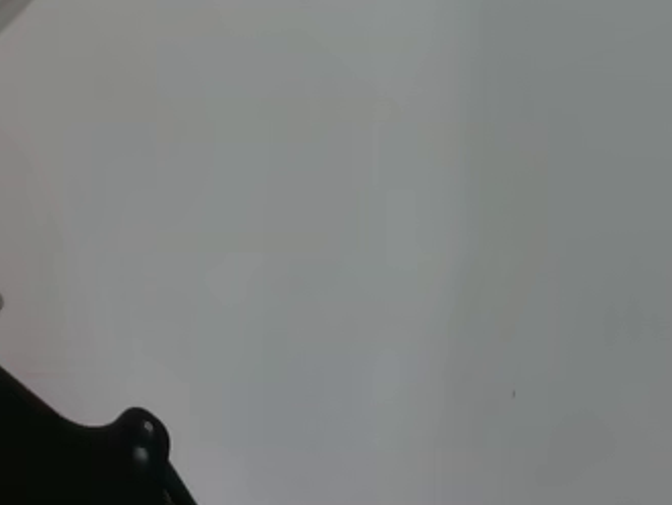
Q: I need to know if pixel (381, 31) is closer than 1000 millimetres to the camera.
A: yes
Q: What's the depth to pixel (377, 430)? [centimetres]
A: 61.9
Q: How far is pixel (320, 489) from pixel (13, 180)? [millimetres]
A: 362
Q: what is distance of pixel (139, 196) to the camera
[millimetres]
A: 764
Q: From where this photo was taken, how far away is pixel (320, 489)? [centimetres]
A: 66.6
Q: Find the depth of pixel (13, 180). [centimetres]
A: 89.3
